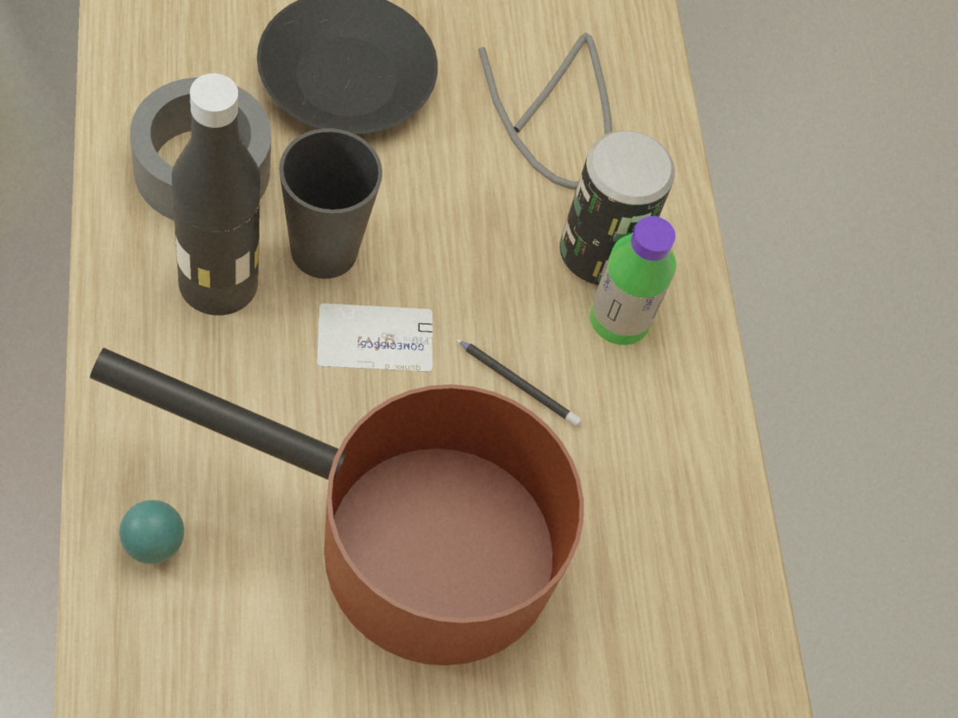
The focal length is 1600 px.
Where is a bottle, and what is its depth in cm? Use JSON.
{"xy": [216, 204], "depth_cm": 107.3}
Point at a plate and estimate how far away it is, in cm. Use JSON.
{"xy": [347, 64], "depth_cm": 132.2}
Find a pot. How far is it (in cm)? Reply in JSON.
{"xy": [418, 508], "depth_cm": 113.9}
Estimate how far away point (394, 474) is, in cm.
115.0
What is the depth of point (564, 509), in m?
1.100
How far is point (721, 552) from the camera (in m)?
1.158
